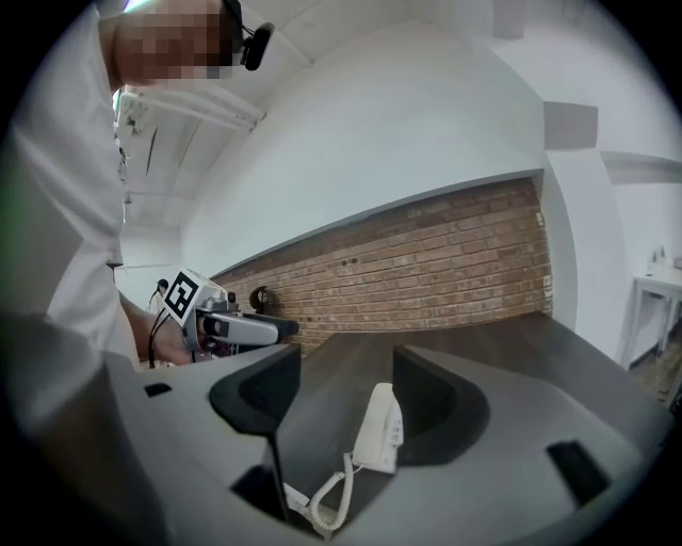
Seen from the camera, the surface at (386, 360) lies at a depth of 0.590m.
Looking through the camera, the surface at (330, 259) is about 1.029m away.
A straight line from the surface at (352, 124) to the surface at (220, 180) would be 1.834m long.
As the crow flies, the surface at (386, 360) to the surface at (399, 217) is 0.692m.
Out of the surface at (211, 209) and the surface at (260, 266), the one further from the camera is the surface at (211, 209).
Between the surface at (399, 217) and the surface at (220, 180), the greater distance from the camera belongs to the surface at (220, 180).
